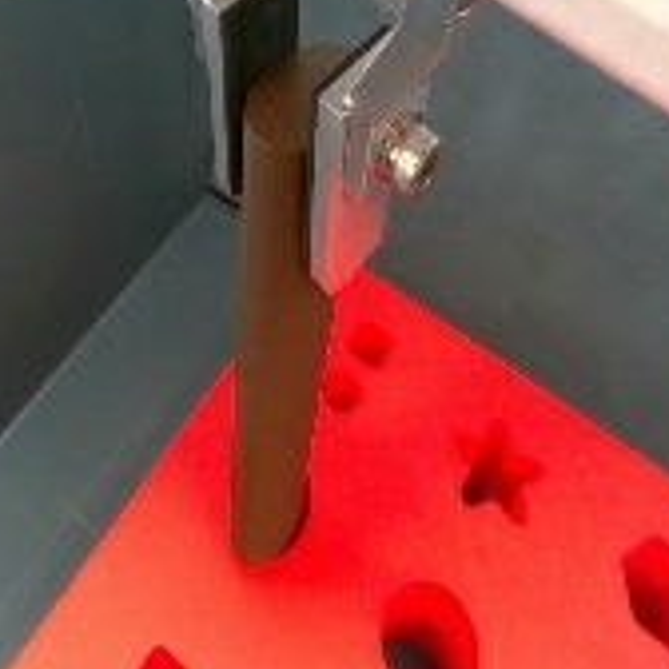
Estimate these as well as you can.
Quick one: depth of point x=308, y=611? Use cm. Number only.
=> 23.0
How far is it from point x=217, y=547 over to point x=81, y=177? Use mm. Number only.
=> 173
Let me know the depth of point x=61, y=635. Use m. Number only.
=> 0.215
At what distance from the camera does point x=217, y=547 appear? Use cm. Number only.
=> 23.8
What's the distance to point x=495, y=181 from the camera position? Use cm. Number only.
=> 34.5
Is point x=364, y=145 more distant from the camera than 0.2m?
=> No.
